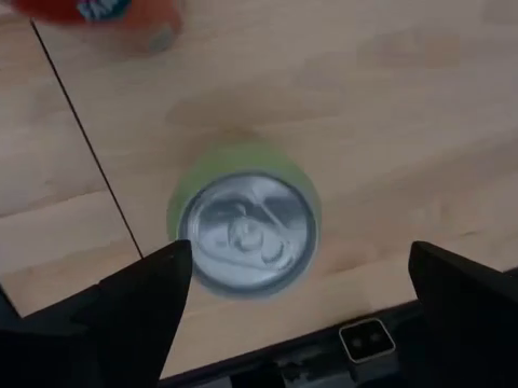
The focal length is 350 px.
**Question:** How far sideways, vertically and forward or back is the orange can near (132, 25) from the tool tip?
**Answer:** Left: 6.6 cm, then up: 7.3 cm, then forward: 5.6 cm

